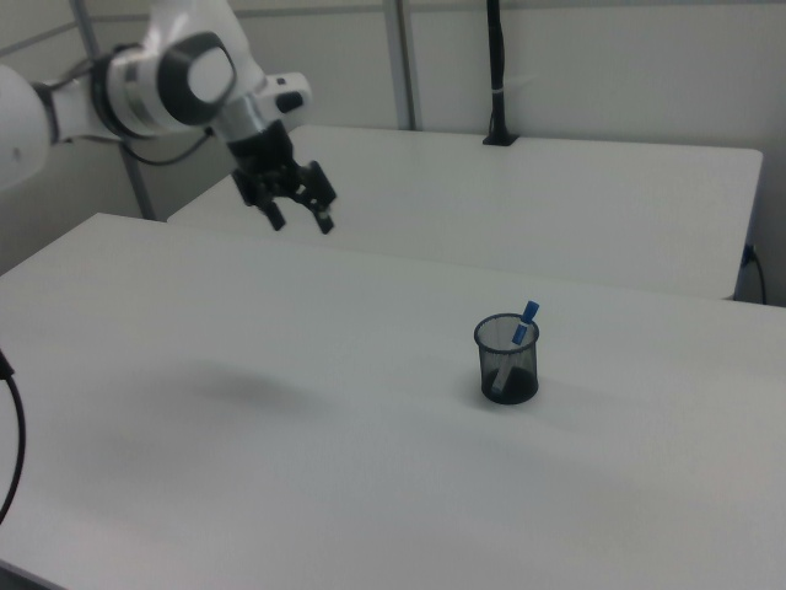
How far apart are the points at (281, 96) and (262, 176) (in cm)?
12.5
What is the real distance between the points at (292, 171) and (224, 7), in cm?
20.8
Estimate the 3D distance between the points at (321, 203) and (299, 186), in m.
0.046
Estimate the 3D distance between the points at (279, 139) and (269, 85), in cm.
6.7
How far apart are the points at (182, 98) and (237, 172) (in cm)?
23.0
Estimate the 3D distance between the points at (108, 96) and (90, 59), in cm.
6.3
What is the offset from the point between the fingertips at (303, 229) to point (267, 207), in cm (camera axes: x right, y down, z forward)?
-5.1, -3.1, 0.1
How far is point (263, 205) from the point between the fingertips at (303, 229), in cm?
6.3
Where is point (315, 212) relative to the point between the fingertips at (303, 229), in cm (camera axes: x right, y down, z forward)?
2.2, -1.7, -6.1
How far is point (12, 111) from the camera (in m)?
0.594
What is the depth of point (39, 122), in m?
0.618
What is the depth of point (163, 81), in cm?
76.0
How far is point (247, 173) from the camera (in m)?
0.940
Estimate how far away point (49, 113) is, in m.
0.760
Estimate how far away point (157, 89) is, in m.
0.762
